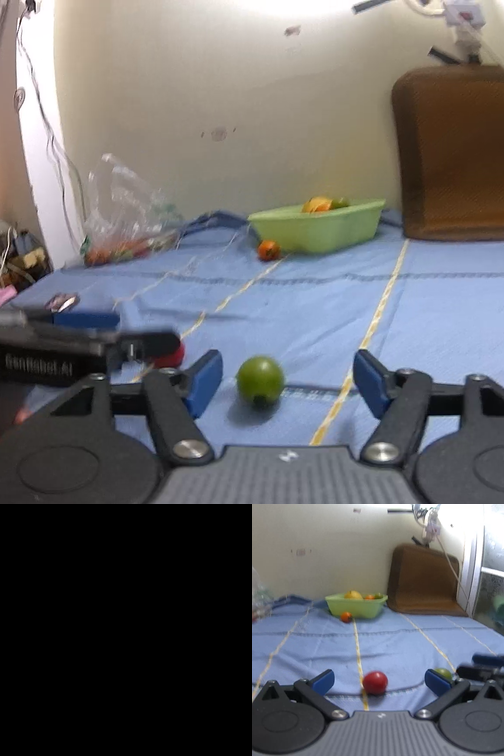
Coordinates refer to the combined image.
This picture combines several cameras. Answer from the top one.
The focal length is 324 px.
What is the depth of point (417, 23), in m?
0.379
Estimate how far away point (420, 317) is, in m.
0.223
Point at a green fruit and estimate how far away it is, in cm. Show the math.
Pixel: (259, 381)
Opposite edges: (240, 365), (280, 396)
Size in the image = sqrt((280 - 240)^2 + (396 - 365)^2) = 51 px
Physical size: about 2.8 cm
Depth = focal length * physical size / size in the image = 324 * 2.8 / 51 = 17.8 cm
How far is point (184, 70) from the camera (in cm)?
55.1
